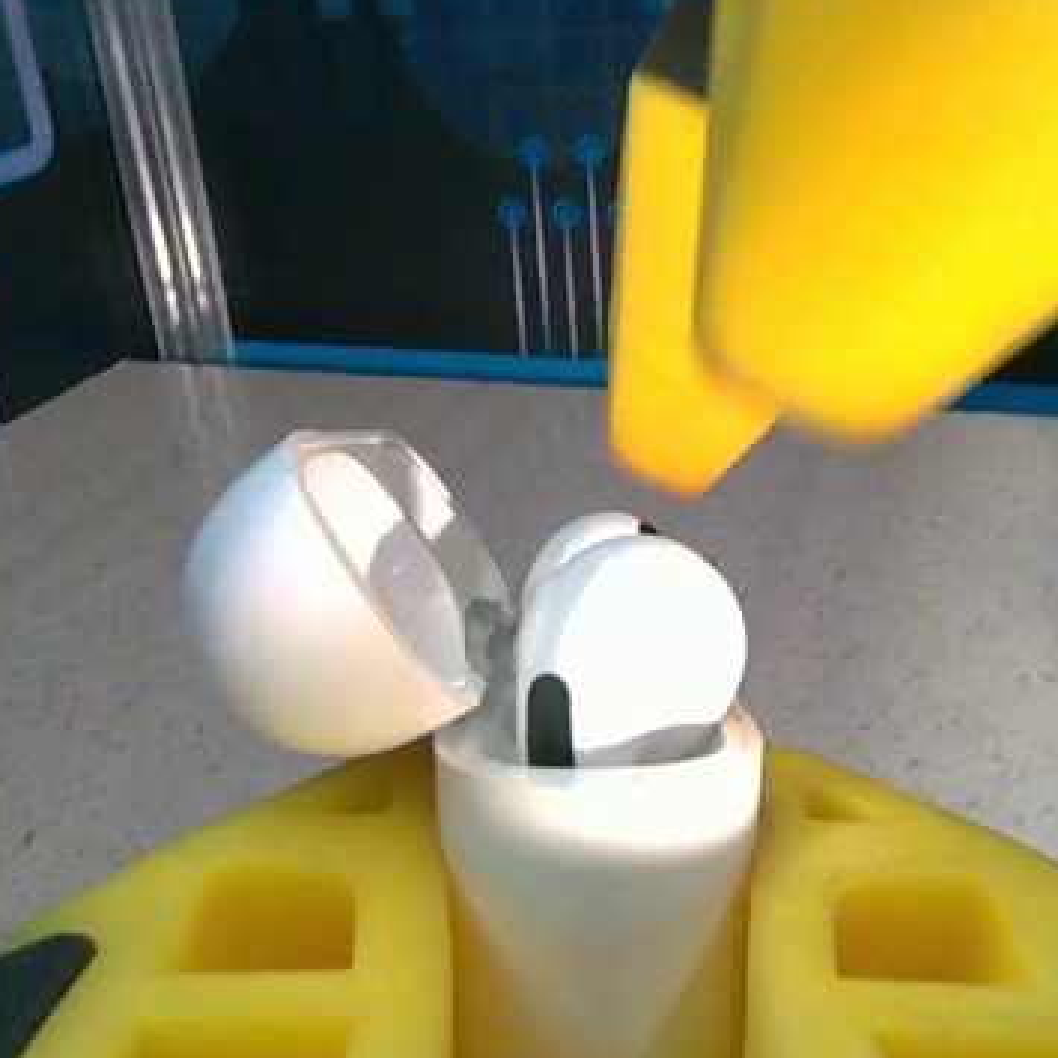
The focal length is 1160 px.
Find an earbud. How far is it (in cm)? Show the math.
Pixel: (633, 648)
Edge pixels: (517, 649), (746, 649)
Apparent size = 746 − 517 = 229 px
Physical size ≈ 1.5 cm
Distance from the camera = focal length × physical size / apparent size = 1160 × 1.5 / 229 = 7.6 cm
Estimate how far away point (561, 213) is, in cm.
73.1
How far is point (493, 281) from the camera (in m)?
0.766
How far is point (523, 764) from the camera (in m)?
0.070
